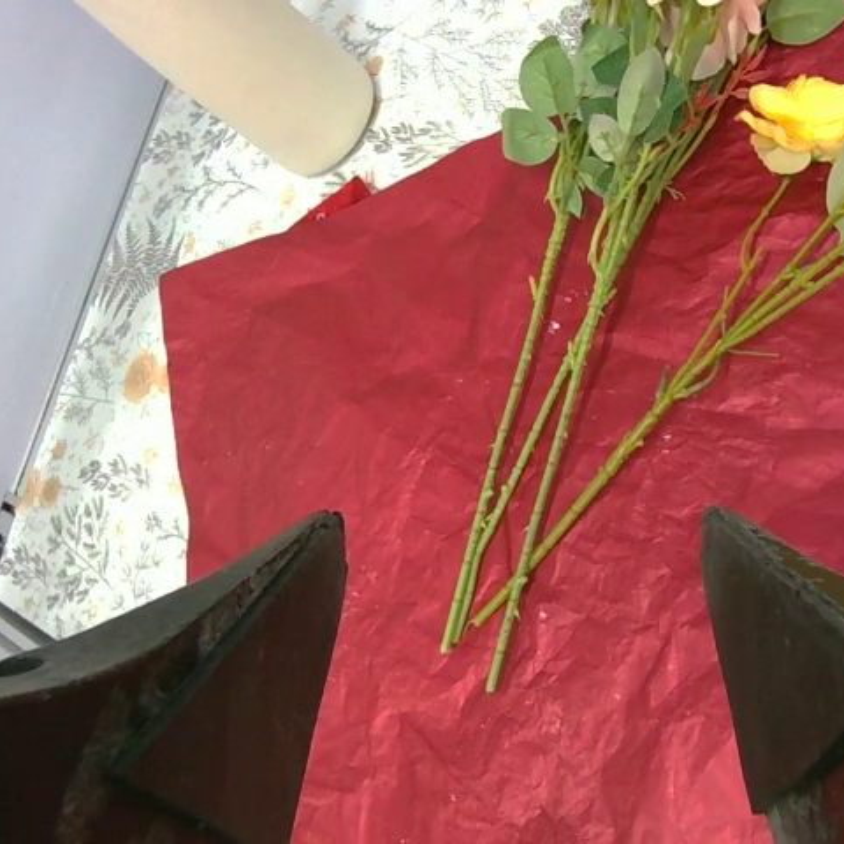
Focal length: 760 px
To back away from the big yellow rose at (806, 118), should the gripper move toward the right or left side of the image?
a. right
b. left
b. left
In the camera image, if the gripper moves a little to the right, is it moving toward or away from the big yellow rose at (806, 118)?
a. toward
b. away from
a. toward
